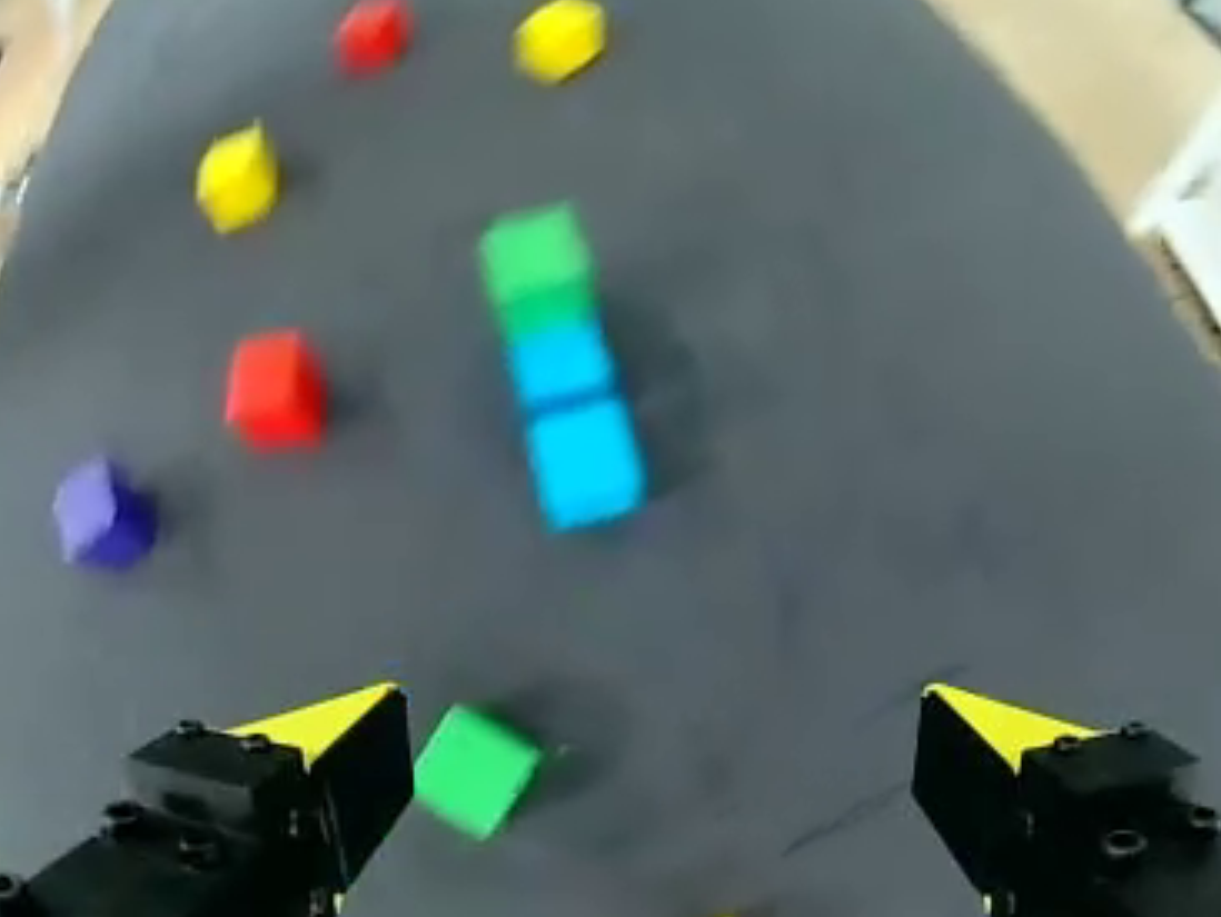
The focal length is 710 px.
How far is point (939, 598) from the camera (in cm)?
25.2
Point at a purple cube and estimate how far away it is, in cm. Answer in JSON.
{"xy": [108, 521], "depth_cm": 19.9}
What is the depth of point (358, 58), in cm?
34.5
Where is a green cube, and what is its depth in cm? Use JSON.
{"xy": [478, 765], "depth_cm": 18.7}
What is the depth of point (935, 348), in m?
0.299
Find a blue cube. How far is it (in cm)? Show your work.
Pixel: (588, 471)
Edge pixels: (573, 409), (601, 522)
Apparent size = sqrt((601 - 573)^2 + (522 - 409)^2) = 116 px
True size: about 4.0 cm
Depth = focal length * true size / apparent size = 710 * 4.0 / 116 = 24.5 cm
